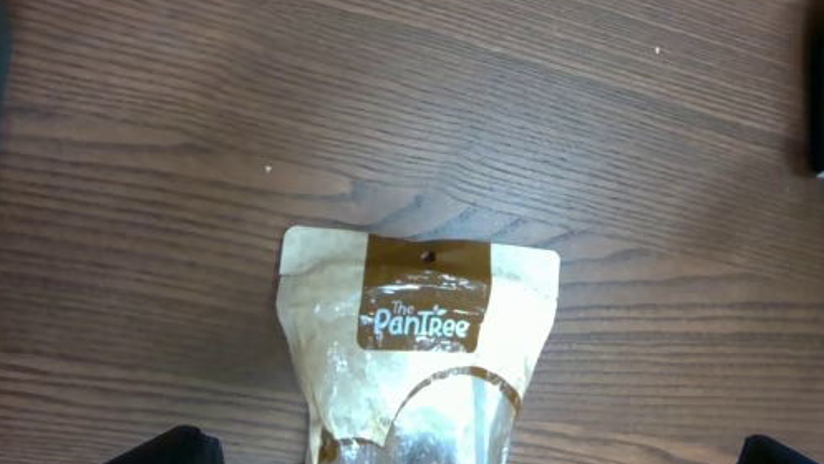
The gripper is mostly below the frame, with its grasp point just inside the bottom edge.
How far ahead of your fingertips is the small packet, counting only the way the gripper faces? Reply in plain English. Approx. 176 mm.
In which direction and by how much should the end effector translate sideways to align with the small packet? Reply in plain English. That's 29 mm left.
